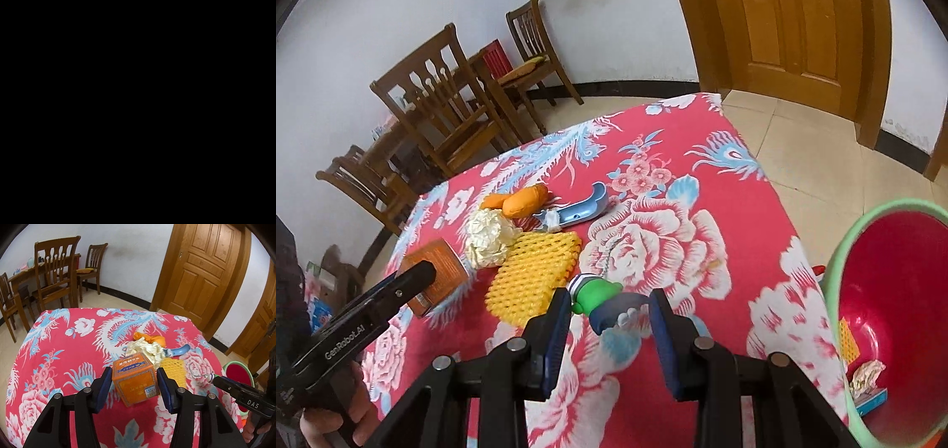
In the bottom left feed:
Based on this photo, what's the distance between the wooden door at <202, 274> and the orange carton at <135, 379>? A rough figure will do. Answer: roughly 1.54 m
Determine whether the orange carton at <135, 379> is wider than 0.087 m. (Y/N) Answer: N
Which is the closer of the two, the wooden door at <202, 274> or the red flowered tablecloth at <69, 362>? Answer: the red flowered tablecloth
